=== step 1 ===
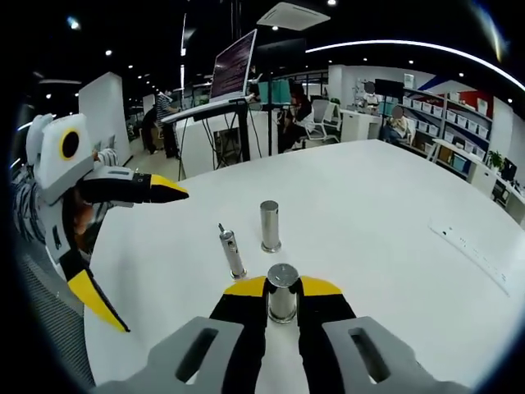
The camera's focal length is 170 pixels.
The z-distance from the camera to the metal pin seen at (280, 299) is 4 inches.
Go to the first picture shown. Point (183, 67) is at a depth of 136 inches.
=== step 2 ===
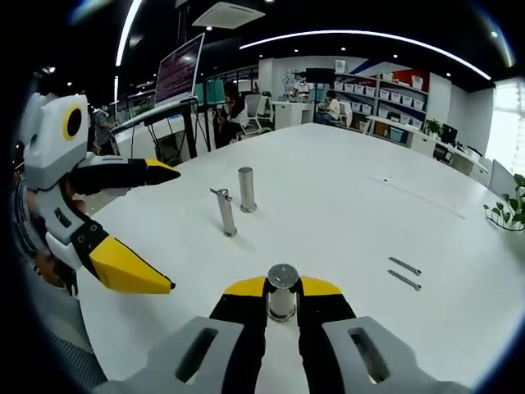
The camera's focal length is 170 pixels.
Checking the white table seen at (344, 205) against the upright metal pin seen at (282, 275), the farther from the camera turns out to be the white table.
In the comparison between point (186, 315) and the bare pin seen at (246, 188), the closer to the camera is point (186, 315).
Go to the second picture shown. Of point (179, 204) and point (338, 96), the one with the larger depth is point (338, 96).
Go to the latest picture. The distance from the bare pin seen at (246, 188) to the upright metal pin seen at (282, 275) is 6 inches.
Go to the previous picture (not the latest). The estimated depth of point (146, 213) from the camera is 11 inches.
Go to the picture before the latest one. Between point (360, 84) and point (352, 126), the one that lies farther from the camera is point (360, 84).
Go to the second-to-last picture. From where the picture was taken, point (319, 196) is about 12 inches away.
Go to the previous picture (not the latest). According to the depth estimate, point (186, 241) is 9 inches from the camera.
